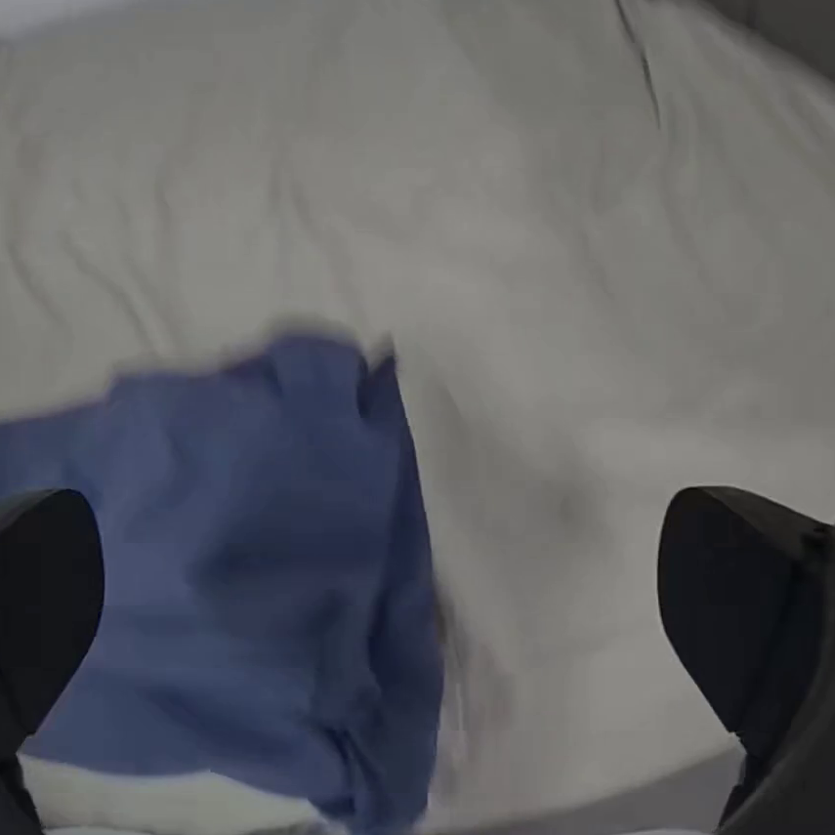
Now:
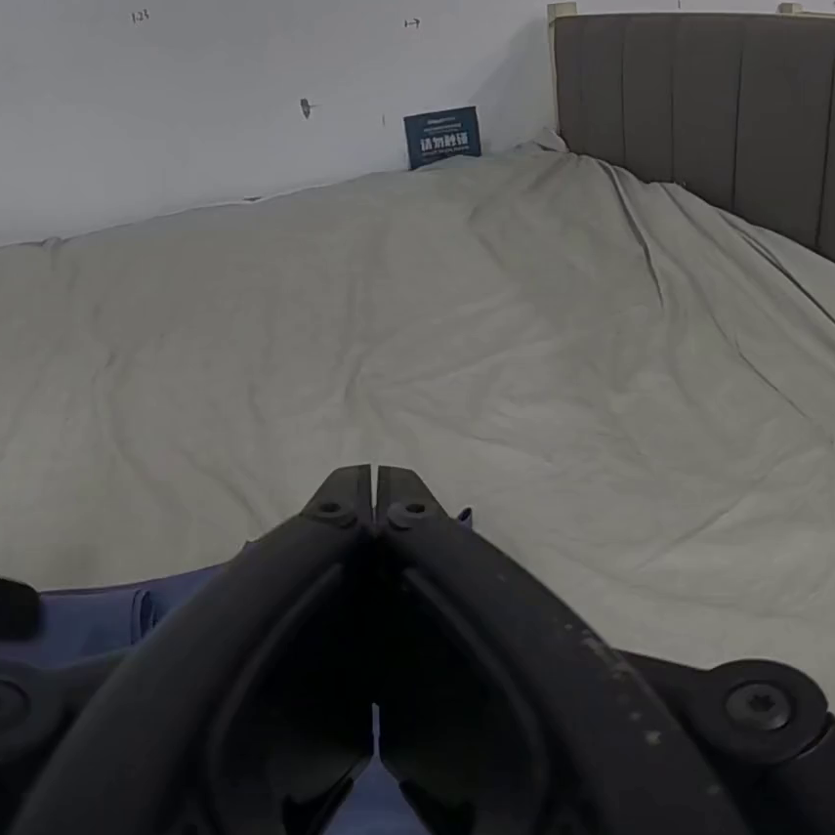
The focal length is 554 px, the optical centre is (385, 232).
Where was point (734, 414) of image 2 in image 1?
[732, 262]
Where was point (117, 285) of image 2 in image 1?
[48, 76]
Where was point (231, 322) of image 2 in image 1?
[157, 107]
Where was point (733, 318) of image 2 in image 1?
[738, 152]
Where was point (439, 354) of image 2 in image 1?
[385, 147]
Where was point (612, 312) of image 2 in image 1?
[597, 120]
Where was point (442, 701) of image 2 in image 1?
on the gripper
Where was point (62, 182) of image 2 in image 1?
out of view
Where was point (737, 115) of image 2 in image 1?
out of view
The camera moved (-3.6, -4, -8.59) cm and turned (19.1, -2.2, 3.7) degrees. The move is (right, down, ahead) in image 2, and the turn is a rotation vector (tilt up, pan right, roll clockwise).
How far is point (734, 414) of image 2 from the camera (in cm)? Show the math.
In image 1: (732, 262)
Lens distortion: too large to triangulate
Estimated depth ≈ 38.7 cm
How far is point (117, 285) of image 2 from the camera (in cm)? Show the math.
In image 1: (48, 76)
Lens distortion: too large to triangulate
Estimated depth ≈ 82.6 cm
